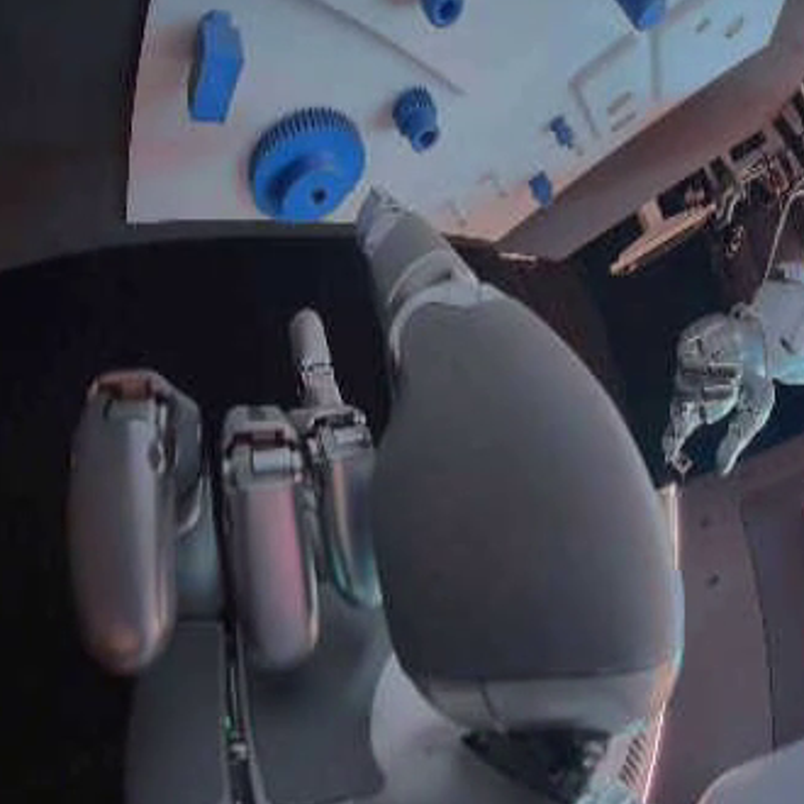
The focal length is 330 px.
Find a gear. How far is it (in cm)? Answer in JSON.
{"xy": [308, 162], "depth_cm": 13.9}
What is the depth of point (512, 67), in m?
0.146
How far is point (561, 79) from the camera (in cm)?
16.6
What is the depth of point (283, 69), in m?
0.105
